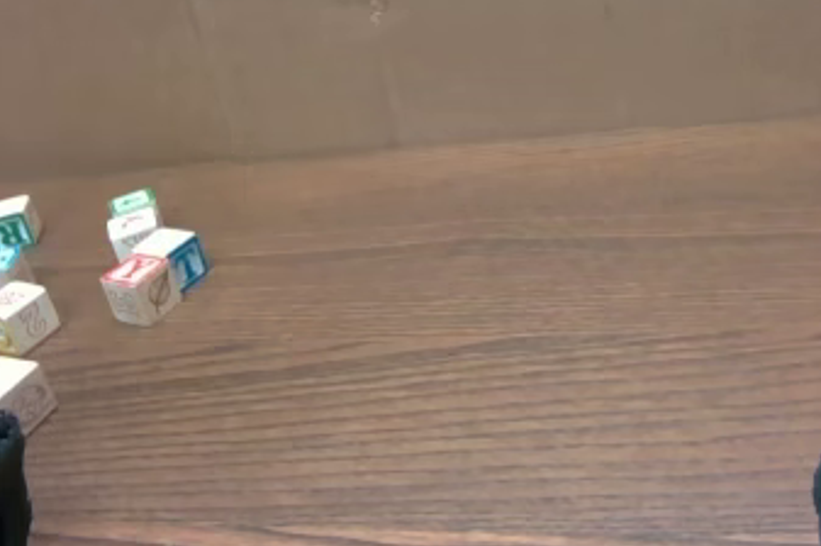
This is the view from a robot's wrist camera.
Prompt: Reading the photo right to left like a line of Arabic text, do you come to the white cube at pixel (x=137, y=283) after or before the photo's centre?
Response: After.

Prompt: If the image were rotated 180 degrees, which side would the owl cube at pixel (x=169, y=244) be on, right or left?
Response: Right.

